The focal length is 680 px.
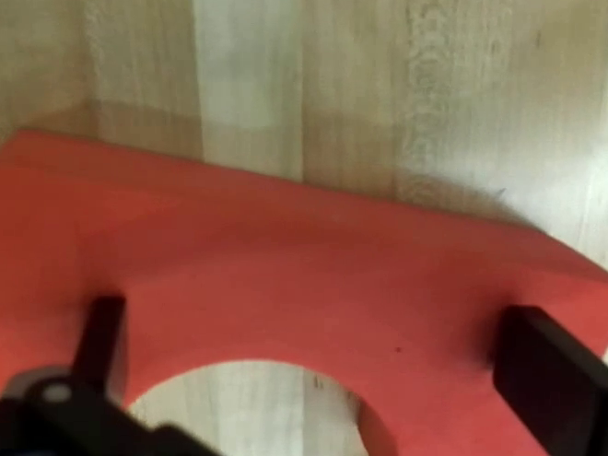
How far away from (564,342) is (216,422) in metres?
0.105

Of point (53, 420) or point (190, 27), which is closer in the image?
point (53, 420)

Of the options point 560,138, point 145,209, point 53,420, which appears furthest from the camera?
point 560,138

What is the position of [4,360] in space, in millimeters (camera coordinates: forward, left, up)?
(154, 73, -32)

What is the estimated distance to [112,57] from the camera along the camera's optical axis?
16.5cm

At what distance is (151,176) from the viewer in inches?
6.18

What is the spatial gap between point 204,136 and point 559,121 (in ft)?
0.308

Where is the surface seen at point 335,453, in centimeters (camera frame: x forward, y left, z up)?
(21.8, -1.0, -7.2)

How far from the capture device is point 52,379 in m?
0.108

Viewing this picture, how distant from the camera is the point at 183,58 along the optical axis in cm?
16.8

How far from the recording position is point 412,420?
0.175 m

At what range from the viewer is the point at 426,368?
0.560ft

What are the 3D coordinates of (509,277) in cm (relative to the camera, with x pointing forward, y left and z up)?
(16.5, -4.6, -1.2)

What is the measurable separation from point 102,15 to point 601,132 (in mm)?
134

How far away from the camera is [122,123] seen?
17.1 centimetres

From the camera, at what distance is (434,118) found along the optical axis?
7.34 inches

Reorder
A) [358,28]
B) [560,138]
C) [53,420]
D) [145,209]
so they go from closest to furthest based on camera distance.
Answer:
[53,420] → [145,209] → [358,28] → [560,138]

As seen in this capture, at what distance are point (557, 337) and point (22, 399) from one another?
0.107 metres

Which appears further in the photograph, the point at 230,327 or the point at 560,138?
the point at 560,138

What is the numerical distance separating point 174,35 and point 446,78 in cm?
7.1

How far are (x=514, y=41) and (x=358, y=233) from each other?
0.067 meters

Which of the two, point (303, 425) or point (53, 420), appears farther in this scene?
point (303, 425)

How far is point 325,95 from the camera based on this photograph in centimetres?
17.9
